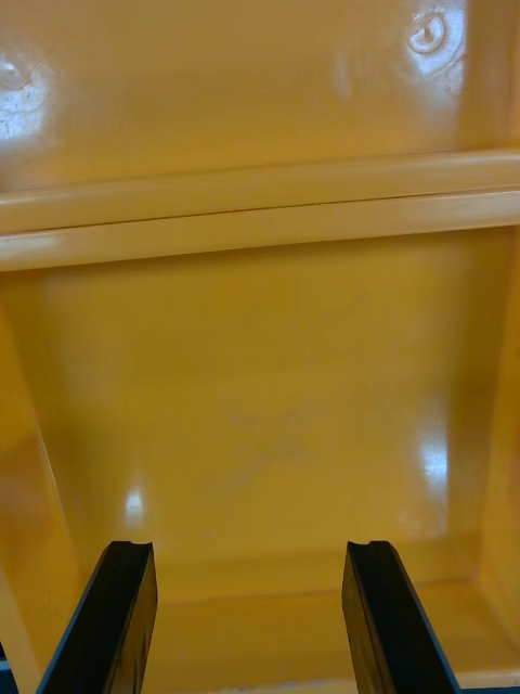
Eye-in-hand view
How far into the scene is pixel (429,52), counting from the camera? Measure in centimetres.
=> It's 21.6 centimeters away.
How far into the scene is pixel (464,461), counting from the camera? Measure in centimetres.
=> It's 29.6 centimeters away.
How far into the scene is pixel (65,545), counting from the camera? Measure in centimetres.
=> It's 29.9 centimeters away.
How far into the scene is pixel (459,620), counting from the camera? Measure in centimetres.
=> It's 30.5 centimeters away.
